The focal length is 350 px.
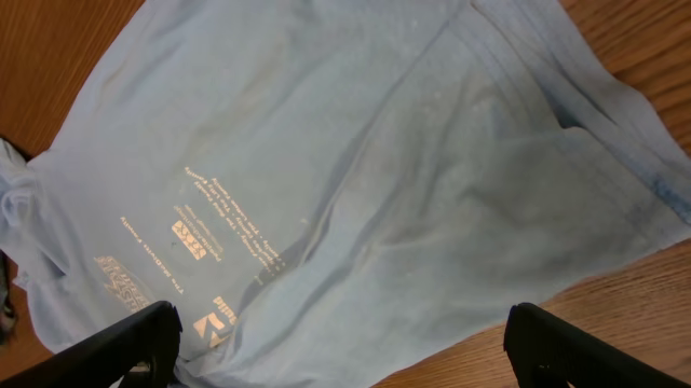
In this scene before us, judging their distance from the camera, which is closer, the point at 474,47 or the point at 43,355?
the point at 474,47

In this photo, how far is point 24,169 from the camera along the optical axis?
0.404m

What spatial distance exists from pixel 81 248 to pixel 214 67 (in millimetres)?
302

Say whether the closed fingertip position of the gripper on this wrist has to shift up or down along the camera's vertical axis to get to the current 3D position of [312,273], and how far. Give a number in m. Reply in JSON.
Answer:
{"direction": "down", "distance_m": 0.030}

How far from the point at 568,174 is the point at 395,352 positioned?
0.588 feet

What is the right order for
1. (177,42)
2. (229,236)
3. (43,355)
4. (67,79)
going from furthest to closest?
1. (43,355)
2. (67,79)
3. (229,236)
4. (177,42)

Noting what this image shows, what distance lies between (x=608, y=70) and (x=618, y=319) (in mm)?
142

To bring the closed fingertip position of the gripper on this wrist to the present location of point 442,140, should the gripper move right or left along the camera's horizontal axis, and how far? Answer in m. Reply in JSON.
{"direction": "right", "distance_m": 0.061}

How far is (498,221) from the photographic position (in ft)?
0.700

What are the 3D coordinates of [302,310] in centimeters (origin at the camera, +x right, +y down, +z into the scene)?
(-3.4, 10.1, 29.8)

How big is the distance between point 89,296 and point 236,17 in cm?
40.0

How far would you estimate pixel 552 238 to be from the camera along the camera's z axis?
0.204 metres

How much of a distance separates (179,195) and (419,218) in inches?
8.50

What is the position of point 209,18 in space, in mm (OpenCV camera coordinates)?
(-95, -125, 251)

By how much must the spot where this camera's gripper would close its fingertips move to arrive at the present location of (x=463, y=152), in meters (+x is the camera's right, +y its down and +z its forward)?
(0.073, -0.059, 0.115)

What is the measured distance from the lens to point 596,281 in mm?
202

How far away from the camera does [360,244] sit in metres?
0.257

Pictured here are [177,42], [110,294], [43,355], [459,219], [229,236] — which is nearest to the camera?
[459,219]

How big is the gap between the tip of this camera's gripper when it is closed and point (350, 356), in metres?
0.223

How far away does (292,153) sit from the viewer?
0.257 meters

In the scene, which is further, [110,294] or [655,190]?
[110,294]

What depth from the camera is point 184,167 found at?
0.304m

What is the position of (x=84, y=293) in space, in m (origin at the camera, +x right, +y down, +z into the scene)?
(-0.323, 0.127, 0.434)

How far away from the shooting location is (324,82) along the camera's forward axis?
0.231m

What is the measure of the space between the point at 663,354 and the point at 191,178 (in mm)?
348

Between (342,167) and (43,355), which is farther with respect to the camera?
(43,355)

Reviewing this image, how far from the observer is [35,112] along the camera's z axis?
0.364m
